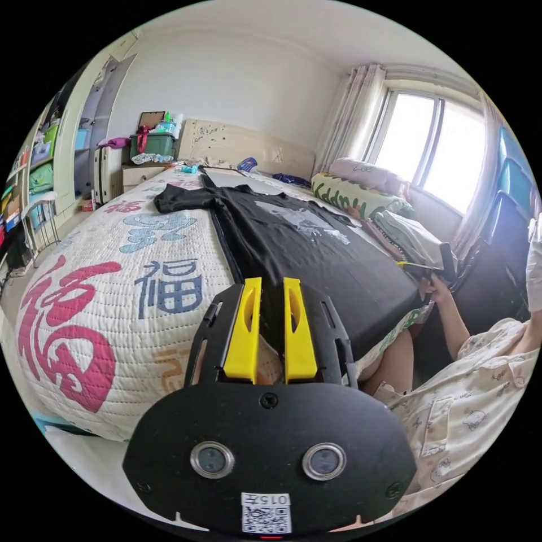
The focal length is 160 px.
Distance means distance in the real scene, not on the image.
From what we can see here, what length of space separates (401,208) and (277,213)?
1.273 metres

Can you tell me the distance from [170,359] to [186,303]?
0.255 feet

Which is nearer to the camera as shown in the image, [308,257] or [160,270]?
[160,270]

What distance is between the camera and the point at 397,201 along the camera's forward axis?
1078 millimetres

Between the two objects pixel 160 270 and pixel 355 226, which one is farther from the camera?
pixel 355 226

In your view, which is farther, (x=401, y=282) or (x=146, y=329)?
(x=401, y=282)

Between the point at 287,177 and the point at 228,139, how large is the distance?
121.1 cm

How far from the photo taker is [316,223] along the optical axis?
630mm

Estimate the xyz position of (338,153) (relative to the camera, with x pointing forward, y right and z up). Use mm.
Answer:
(2130, 1135, 2127)

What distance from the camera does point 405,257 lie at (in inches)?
27.03

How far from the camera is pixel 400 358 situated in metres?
0.550

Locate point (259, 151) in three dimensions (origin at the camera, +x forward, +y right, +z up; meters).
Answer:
(2.293, -0.242, 2.207)

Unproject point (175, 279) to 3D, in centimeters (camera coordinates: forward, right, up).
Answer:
(22.1, -15.2, -0.5)

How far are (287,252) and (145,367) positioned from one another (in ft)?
1.089

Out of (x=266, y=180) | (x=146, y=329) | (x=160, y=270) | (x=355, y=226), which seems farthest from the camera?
(x=266, y=180)

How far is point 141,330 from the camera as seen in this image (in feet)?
0.496

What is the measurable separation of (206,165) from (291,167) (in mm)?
1692

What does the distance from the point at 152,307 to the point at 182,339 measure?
62mm

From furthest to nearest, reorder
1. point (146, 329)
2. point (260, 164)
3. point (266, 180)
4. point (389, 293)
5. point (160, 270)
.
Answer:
point (260, 164), point (266, 180), point (389, 293), point (160, 270), point (146, 329)

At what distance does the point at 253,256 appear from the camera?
0.292 meters

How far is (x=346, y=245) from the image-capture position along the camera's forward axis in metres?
0.522

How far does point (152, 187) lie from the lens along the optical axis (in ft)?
1.982

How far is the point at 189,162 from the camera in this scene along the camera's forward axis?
5.290ft
